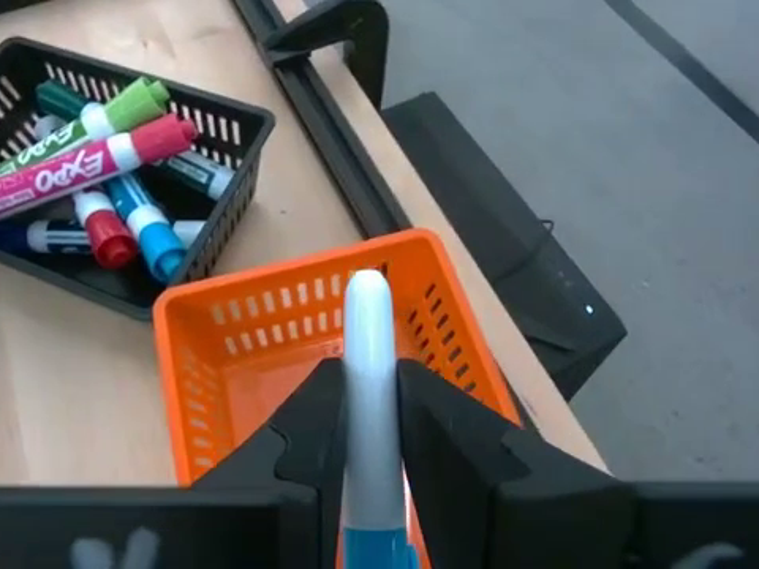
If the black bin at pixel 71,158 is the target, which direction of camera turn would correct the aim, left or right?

Left.

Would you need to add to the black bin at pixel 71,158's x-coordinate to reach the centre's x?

Yes.

